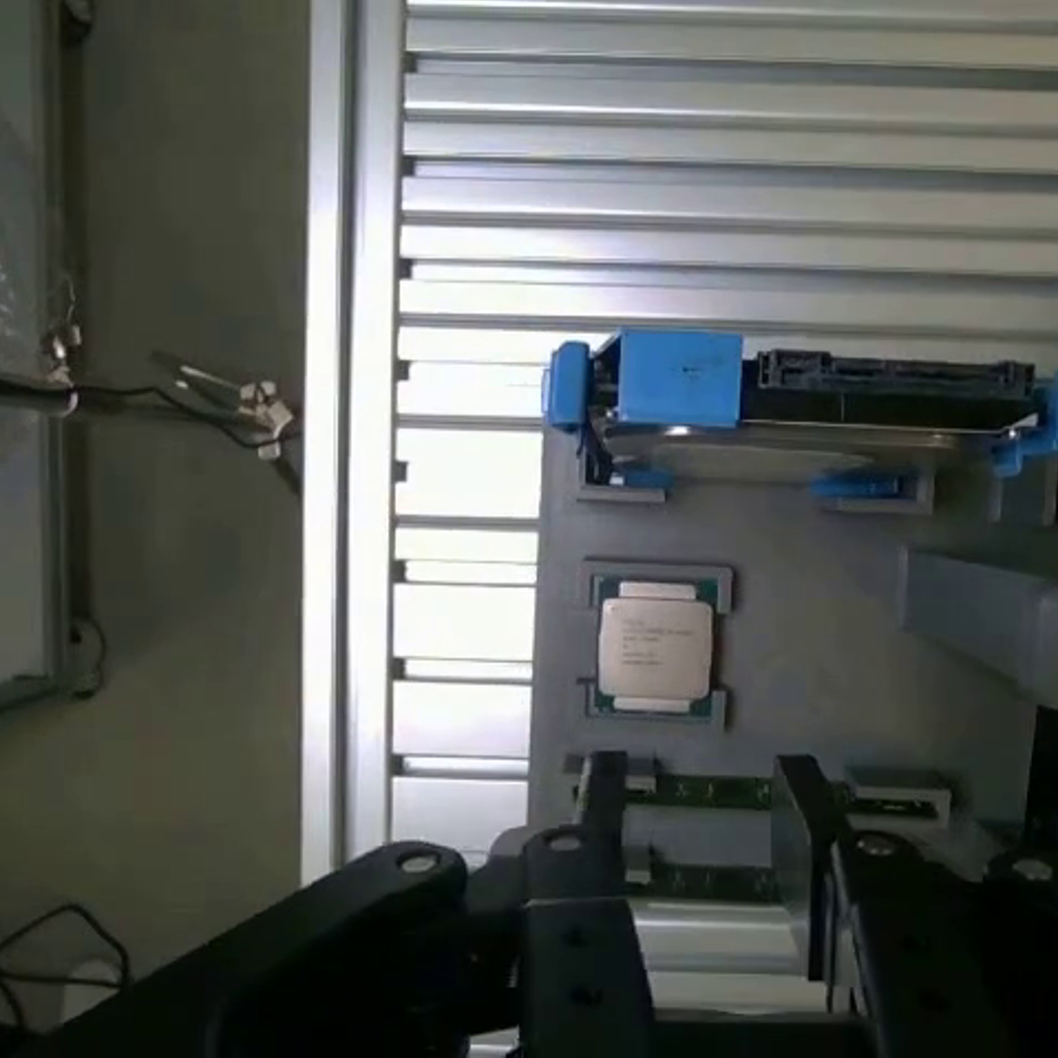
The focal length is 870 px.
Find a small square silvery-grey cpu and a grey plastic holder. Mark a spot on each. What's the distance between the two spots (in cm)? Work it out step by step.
Small square silvery-grey cpu: pixel (652, 643), depth: about 32.7 cm
Grey plastic holder: pixel (829, 639), depth: about 34.0 cm
Gap across the image: about 6.9 cm
Depth gap = 34.0 - 32.7 = 1.3 cm
Distance = sqrt(gap across the image^2 + depth gap^2) = sqrt(6.9^2 + 1.3^2) = 7.0 cm
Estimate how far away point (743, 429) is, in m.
0.193
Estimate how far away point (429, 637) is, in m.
0.350
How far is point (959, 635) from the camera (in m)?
0.276
